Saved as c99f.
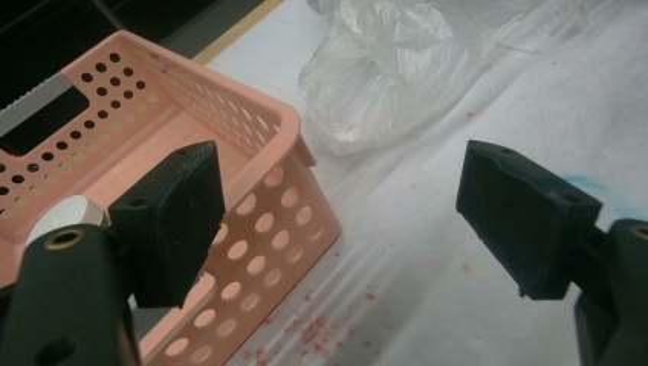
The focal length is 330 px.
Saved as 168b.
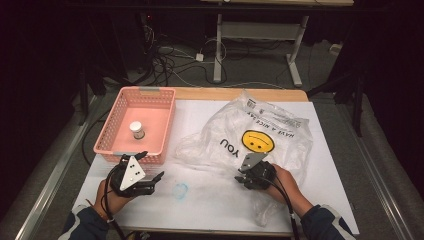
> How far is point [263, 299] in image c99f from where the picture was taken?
159mm
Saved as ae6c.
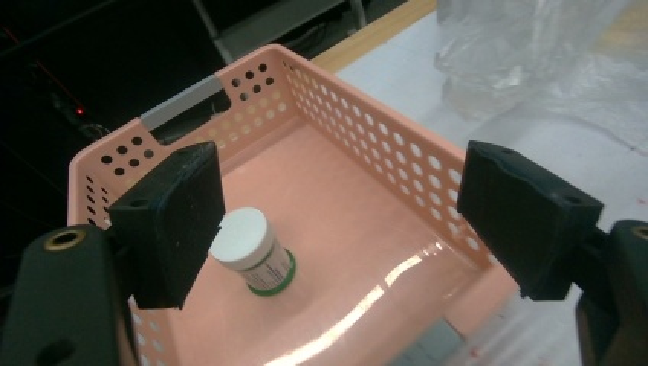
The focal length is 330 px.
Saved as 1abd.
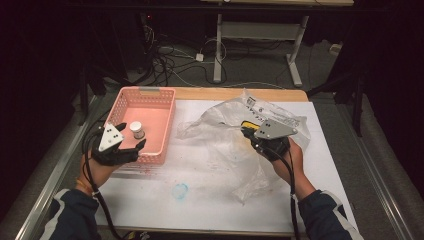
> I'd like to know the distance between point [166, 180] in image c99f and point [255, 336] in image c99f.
116mm
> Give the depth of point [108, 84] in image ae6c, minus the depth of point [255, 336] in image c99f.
1401mm
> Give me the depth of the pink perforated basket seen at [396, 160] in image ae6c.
223mm
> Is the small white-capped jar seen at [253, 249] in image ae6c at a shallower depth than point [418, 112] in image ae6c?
yep
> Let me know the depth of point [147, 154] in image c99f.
310mm
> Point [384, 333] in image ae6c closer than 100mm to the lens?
nope
